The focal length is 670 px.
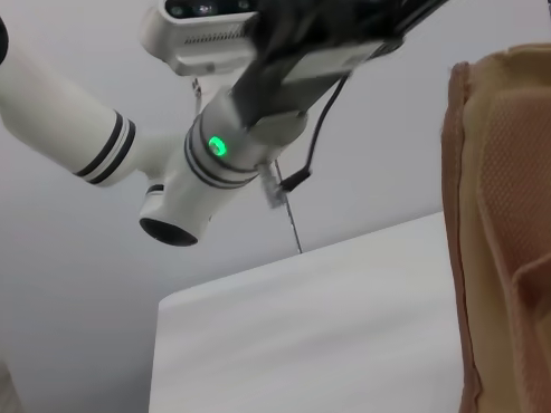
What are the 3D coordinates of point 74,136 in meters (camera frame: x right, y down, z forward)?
(-0.150, -0.052, 0.516)

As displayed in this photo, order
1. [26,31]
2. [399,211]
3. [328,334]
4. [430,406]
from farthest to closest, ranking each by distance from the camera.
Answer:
[399,211] → [26,31] → [328,334] → [430,406]

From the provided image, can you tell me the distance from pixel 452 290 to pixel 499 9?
43.4cm

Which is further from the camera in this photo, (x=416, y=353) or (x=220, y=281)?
(x=220, y=281)

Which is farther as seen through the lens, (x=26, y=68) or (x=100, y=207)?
(x=100, y=207)

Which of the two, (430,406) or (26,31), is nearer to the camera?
(430,406)

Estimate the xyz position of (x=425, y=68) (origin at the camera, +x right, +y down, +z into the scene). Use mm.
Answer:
(192, -177, 862)

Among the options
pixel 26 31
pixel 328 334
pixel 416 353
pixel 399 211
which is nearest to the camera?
pixel 416 353

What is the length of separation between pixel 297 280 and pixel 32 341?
33.7 centimetres

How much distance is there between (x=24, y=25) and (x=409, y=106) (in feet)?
1.546

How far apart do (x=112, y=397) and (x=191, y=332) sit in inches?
9.55

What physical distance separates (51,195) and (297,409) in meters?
0.465

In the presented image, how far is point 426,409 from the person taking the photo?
0.435 m

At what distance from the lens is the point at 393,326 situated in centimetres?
56.9

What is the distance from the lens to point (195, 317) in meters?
0.730

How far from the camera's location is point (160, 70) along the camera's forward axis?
2.688ft

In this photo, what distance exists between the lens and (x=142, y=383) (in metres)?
0.869

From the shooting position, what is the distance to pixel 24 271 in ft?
2.710

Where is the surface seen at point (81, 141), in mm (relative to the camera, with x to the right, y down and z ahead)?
(-146, -49, 519)

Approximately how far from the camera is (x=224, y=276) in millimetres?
865

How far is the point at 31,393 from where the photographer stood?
851 millimetres

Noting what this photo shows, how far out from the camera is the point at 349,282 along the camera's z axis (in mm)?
709

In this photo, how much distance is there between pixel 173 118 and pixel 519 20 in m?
0.461
